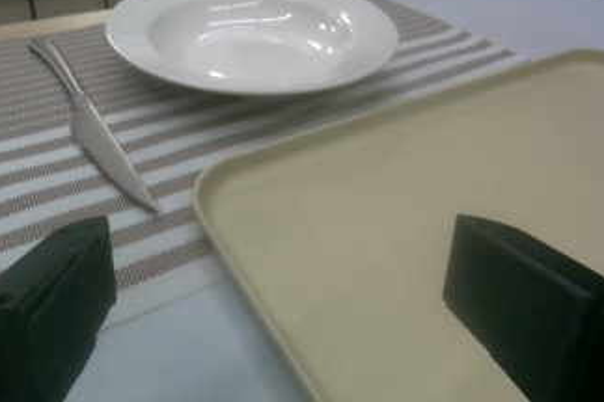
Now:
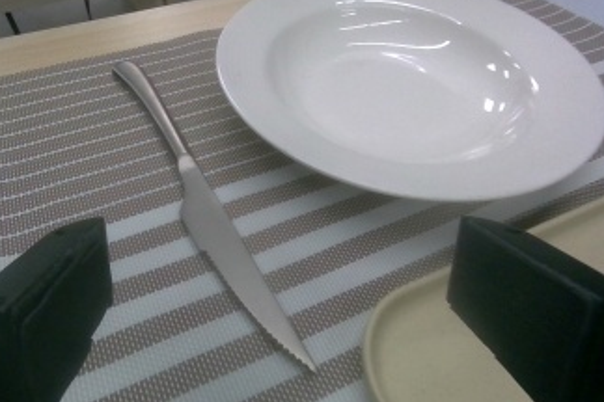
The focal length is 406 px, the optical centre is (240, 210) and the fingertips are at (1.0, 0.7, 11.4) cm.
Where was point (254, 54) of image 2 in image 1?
[140, 23]
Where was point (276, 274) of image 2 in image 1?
[143, 163]
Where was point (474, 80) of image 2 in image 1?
[309, 38]
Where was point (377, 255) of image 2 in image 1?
[226, 149]
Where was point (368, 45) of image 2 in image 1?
[232, 23]
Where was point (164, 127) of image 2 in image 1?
[66, 78]
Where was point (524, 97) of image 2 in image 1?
[344, 41]
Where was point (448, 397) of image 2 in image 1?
[262, 224]
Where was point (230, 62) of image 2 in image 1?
[118, 28]
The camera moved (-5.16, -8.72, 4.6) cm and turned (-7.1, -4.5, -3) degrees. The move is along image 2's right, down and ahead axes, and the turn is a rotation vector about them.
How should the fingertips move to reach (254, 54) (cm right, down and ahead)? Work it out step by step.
In image 1: (140, 23)
Lens distortion: small
Without the rotation = (140, 23) rotated by (7.1, 4.5, 3) degrees = (179, -43)
Parallax in y = -43 - 54 = -97 px
Pixels from centre = -43 - 210 = -253 px
Depth = (focal length * move down - pixels from centre * move ahead) / parallax = (406 * (-8.72) - (-253) * 4.6) / (-97) = (-3540.32 - (-1163.8)) / (-97) = -2376.52 / (-97) = 24.5 cm
Right of the camera = (x - centre x) * depth / focal length = (254 - 240) * 24.5 / 406 = 0.8 cm
Down from the camera = (y - centre y) * depth / focal length = (54 - 210) * 24.5 / 406 = -9.4 cm
Offset = (right, down, depth) - fingertips = (0.8, -9.4, 24.5) - (1.0, 0.7, 11.4) = (-0.2, -10.1, 13.1) cm
Between the fingers? no
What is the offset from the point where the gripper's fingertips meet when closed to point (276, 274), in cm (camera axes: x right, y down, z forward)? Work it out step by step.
In image 1: (143, 163)
Lens distortion: small
Without the rotation = (143, 163) rotated by (7.1, 4.5, 3) degrees = (178, 108)
Parallax in y = 108 - 274 = -166 px
Pixels from centre = 108 - 210 = -102 px
Depth = (focal length * move down - pixels from centre * move ahead) / parallax = (406 * (-8.72) - (-102) * 4.6) / (-166) = (-3540.32 - (-469.2)) / (-166) = -3071.12 / (-166) = 18.5 cm
Right of the camera = (x - centre x) * depth / focal length = (276 - 240) * 18.5 / 406 = 1.6 cm
Down from the camera = (y - centre y) * depth / focal length = (274 - 210) * 18.5 / 406 = 2.9 cm
Offset = (right, down, depth) - fingertips = (1.6, 2.9, 18.5) - (1.0, 0.7, 11.4) = (0.6, 2.2, 7.1) cm
Between the fingers? no
